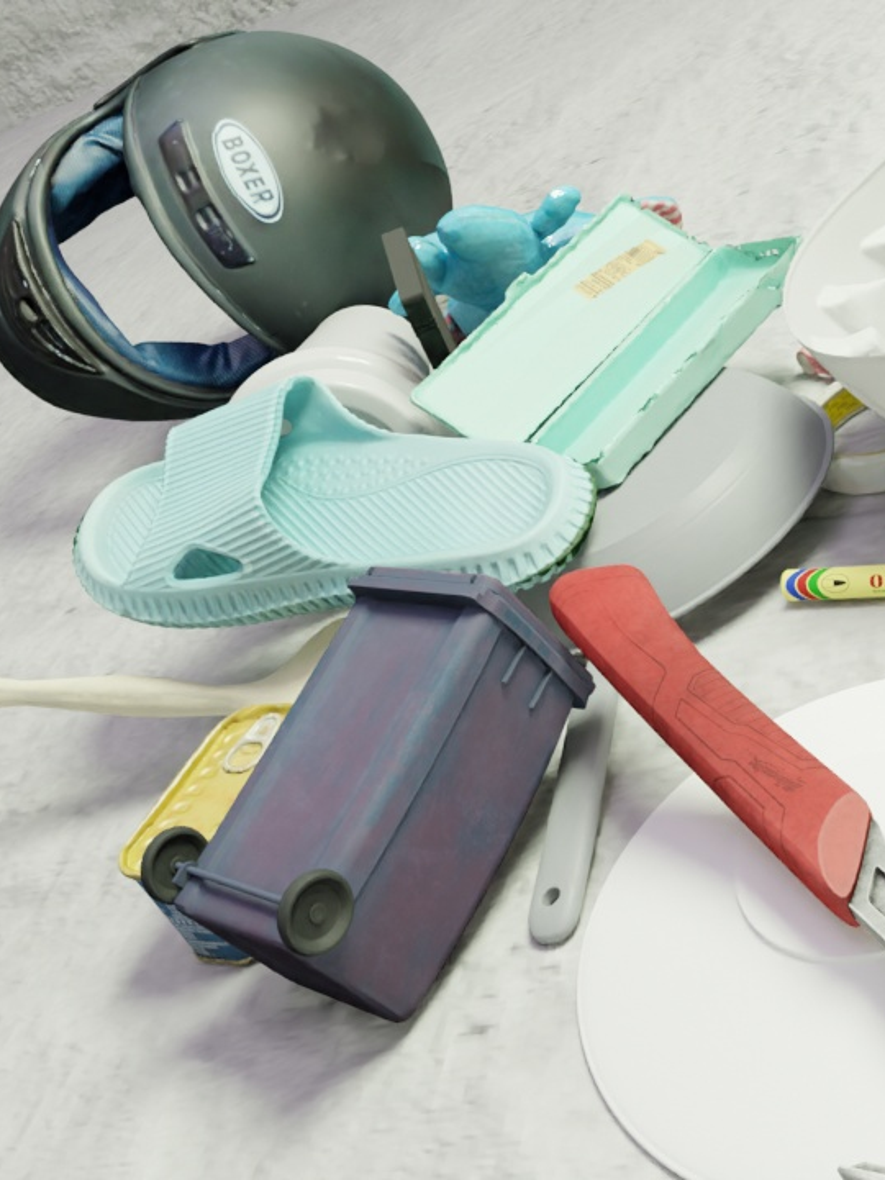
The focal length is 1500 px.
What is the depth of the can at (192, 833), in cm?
64.2
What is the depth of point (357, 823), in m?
0.53
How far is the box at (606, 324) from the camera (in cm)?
77.7
